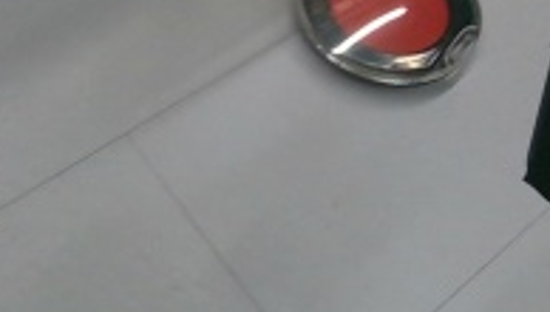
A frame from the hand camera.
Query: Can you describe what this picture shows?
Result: A round, glossy red object with a shiny metallic rim sits at the top of a pale grey surface crossed by thin lines, with part of something dark at the right edge.
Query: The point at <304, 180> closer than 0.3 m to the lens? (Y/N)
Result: Y
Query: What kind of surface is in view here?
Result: It is a flat, pale grey surface divided into sections, like tiles or panels.
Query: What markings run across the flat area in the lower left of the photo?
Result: thin, dark straight lines
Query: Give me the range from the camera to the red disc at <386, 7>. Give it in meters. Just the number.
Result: 0.207
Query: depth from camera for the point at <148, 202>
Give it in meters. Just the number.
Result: 0.173
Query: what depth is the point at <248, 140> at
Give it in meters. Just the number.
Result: 0.186
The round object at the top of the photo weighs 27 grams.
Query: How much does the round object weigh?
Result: The round object weighs 27 grams.
